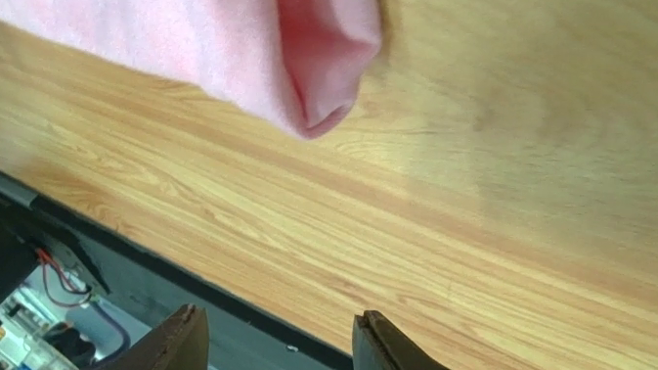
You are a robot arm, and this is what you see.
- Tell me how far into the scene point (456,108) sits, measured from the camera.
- 13.7 cm
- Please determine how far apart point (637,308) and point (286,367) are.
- 24.2 cm
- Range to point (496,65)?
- 12.3 cm
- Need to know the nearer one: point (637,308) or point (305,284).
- point (637,308)
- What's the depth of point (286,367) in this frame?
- 35.7 cm
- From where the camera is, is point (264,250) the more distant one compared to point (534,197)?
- yes
